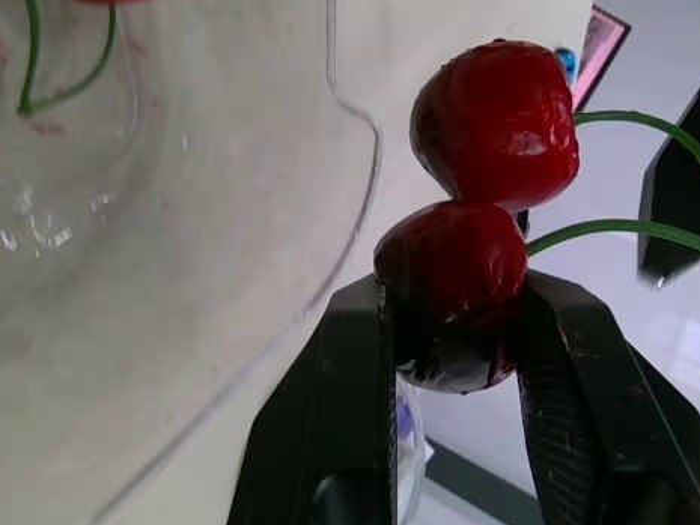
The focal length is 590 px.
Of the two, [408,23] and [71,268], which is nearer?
[71,268]

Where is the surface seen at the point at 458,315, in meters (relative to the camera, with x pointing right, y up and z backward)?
(0.016, -0.008, -0.086)

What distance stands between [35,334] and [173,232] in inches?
2.28

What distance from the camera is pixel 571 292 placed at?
8.4 centimetres

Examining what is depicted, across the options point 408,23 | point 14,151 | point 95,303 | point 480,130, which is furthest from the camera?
point 408,23

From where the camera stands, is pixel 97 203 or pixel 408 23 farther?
pixel 408 23

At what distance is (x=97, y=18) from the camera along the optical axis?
16.2 centimetres

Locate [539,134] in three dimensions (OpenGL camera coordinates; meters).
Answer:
(0.029, 0.020, -0.088)

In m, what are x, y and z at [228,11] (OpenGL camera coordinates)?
(-0.042, 0.088, -0.205)

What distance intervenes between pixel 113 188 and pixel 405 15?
0.624ft

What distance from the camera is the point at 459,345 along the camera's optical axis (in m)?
0.089

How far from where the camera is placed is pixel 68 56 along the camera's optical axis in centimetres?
16.0

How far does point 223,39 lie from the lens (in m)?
0.209

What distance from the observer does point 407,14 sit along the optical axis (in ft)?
1.005

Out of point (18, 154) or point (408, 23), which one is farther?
point (408, 23)

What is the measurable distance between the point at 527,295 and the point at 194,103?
15.6 centimetres

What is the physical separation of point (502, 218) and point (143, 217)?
0.150 meters

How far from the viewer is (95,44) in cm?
16.4

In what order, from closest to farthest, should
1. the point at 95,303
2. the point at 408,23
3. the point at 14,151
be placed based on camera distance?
the point at 14,151 < the point at 95,303 < the point at 408,23

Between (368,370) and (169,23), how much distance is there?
0.508ft

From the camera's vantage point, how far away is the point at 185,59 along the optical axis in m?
0.196

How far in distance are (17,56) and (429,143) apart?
0.377ft

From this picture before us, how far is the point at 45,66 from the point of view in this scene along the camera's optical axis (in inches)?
6.16
